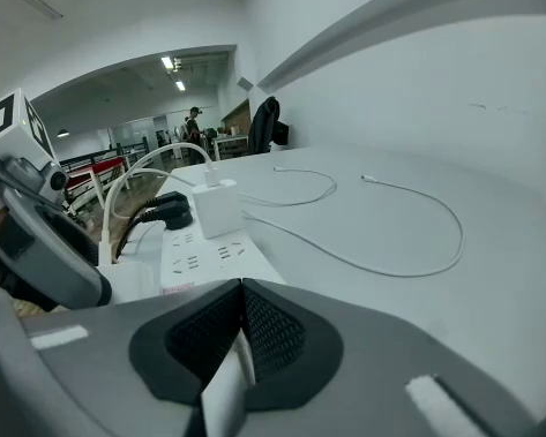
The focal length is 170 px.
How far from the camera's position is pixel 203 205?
156mm

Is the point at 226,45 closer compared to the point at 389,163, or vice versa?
the point at 389,163

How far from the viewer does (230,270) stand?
0.456 ft

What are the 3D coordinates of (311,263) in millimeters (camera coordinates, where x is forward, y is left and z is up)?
(186, -41, -48)

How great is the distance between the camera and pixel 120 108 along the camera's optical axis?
3285 mm

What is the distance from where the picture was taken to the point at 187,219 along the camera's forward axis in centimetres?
20.1

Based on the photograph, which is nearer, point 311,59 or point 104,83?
point 311,59

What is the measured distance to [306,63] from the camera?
124.6 centimetres

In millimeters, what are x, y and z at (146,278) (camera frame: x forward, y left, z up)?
(96, 83, -43)

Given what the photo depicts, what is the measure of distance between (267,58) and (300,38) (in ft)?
2.643

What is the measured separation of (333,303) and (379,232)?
0.183m

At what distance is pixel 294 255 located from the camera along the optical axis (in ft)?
0.653

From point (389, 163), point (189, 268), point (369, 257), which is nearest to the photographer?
point (189, 268)

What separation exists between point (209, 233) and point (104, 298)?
4.36 inches

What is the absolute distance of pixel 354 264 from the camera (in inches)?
7.04

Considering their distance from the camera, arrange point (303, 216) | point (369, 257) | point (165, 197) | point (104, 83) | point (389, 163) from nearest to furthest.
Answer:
point (369, 257) < point (165, 197) < point (303, 216) < point (389, 163) < point (104, 83)

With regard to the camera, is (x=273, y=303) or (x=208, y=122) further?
(x=208, y=122)

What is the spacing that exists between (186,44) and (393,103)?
8.874 ft

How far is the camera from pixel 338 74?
999mm

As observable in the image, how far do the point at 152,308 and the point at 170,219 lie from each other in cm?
15.2

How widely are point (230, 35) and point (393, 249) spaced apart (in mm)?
3153

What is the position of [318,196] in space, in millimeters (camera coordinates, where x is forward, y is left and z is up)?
(335, -88, 41)

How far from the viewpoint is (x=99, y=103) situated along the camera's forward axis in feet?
9.440
